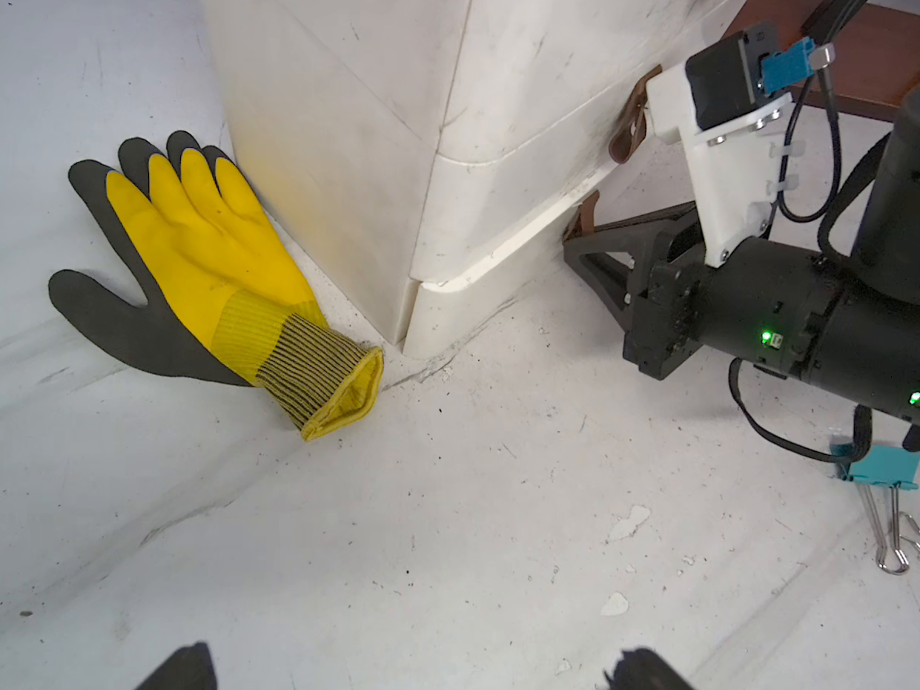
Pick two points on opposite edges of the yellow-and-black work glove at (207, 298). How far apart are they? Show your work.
Actual span ≈ 11.3 cm
Endpoints: (129, 361), (280, 242)
Span in the image = √((280 − 129)² + (361 − 242)²) = 192 px
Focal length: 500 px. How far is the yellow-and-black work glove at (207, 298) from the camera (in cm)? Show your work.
Distance = focal length × actual span / span in the image = 500 × 11.3 / 192 = 29.4 cm
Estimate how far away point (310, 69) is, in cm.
21.6
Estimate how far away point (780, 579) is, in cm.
31.3
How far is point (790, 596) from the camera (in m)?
0.311
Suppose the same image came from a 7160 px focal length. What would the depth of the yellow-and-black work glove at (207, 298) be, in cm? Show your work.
Distance = focal length × actual span / span in the image = 7160 × 11.3 / 192 = 421.4 cm
